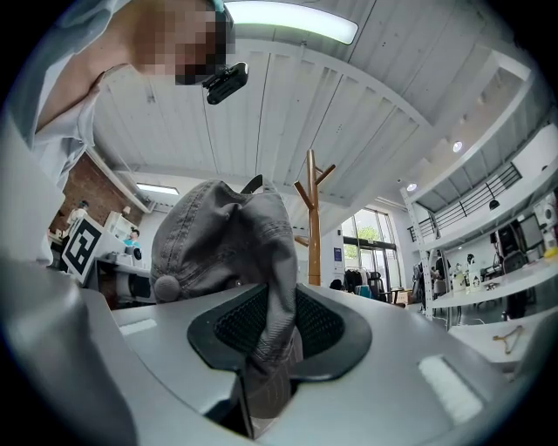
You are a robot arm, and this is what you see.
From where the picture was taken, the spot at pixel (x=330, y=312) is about 0.06 metres away.
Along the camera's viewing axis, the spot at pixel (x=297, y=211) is 3.19 metres out.
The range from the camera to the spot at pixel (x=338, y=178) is 2.11 metres.
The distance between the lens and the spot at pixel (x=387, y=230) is 5.18 metres.
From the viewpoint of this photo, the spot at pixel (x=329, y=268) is 3.74 metres away.
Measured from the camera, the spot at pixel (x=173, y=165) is 2.06 metres away.
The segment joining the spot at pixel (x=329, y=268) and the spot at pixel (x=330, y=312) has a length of 4.20 metres.
